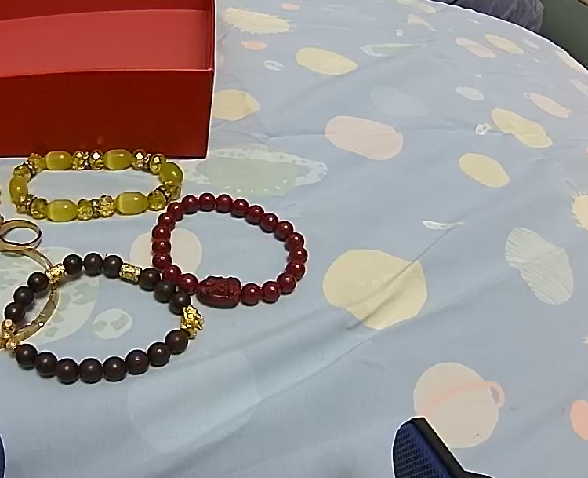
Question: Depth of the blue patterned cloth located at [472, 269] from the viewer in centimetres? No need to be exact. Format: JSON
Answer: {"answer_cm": 22}

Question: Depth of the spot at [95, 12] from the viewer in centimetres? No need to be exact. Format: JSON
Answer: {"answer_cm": 39}

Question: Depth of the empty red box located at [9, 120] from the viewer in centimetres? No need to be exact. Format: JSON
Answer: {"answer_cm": 21}

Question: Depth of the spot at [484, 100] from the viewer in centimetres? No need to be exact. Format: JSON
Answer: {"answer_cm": 37}

